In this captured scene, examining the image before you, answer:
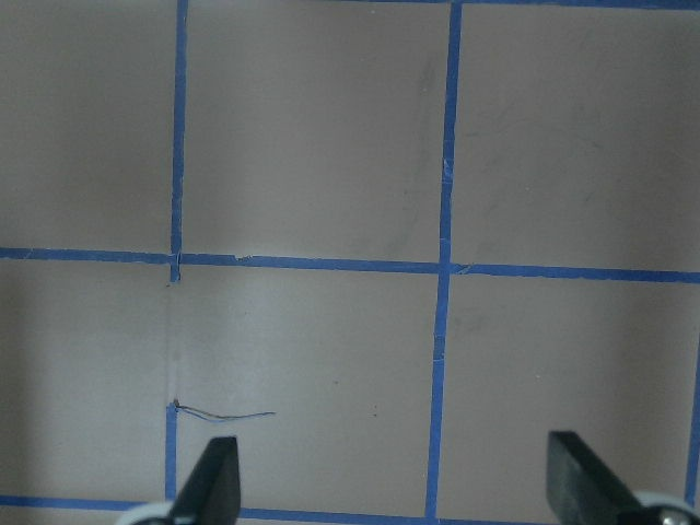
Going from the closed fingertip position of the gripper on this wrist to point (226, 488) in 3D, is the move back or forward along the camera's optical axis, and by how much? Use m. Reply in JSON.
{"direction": "back", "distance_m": 0.028}

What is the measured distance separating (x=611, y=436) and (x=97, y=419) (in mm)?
482

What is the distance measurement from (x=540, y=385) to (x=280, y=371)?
240 millimetres

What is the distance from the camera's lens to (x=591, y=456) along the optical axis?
127mm

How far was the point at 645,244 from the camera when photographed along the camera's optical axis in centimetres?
45.7

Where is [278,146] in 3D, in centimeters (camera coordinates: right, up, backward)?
(-6.7, 10.6, -46.1)

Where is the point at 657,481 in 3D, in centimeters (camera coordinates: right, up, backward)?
(28.4, -20.4, -47.0)

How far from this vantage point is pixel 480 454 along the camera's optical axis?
1.553 feet

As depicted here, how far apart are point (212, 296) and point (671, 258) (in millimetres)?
418

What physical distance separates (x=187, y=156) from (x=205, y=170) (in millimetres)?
20

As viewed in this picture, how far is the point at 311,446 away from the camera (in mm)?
478

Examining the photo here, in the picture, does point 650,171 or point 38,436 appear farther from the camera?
point 38,436

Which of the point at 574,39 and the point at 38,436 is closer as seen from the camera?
the point at 574,39

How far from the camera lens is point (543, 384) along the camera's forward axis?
467 mm

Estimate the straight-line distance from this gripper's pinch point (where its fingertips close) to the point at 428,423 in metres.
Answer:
0.331

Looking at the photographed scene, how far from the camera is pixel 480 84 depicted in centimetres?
45.2

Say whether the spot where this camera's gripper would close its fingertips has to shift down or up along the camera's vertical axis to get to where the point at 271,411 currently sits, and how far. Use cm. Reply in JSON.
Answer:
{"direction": "down", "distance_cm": 8.2}

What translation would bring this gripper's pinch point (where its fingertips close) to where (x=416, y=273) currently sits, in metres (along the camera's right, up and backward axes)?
(0.047, 0.047, -0.305)

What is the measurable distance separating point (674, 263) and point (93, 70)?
554 mm

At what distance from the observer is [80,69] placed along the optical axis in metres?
0.462

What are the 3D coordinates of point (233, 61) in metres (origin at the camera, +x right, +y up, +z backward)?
(-0.107, 0.181, -0.457)

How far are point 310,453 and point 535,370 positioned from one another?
22.3 cm

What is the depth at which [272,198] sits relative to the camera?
1.523 feet

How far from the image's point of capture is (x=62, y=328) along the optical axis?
18.82 inches
